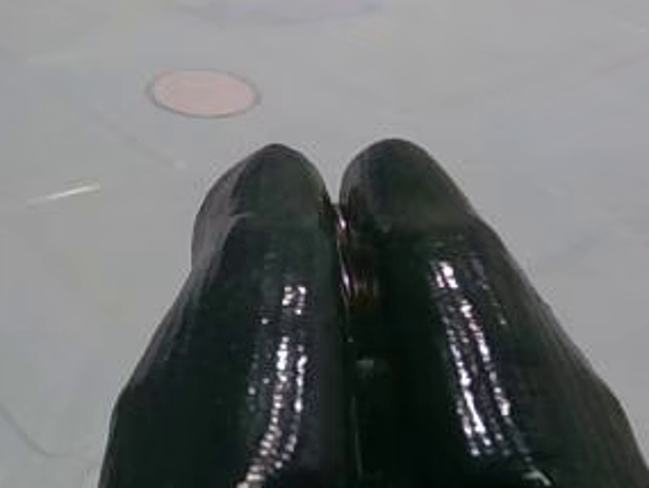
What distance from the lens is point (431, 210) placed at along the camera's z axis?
0.260 feet

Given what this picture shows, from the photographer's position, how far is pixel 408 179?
0.086 m

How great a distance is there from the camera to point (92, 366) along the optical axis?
0.813 ft

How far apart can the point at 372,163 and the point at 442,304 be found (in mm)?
28

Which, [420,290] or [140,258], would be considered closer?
[420,290]

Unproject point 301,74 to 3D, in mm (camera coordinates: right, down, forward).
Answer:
(-11, -78, 421)

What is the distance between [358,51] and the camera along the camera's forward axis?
1.485 ft

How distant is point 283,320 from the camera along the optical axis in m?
0.068

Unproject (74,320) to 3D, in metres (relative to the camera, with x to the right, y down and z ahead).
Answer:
(-0.071, 0.021, 0.263)

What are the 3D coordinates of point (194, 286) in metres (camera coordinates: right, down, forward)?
(-0.010, 0.003, 0.074)

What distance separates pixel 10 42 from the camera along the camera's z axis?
1.365 feet

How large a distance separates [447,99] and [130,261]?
0.186m

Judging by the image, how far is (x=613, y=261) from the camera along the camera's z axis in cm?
32.1

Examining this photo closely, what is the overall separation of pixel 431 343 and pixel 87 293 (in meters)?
0.219

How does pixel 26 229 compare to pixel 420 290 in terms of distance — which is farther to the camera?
pixel 26 229

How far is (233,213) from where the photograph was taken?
82mm

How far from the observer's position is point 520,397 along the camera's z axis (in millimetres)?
66

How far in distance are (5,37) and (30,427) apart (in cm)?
25.1

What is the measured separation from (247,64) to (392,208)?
35.5 cm
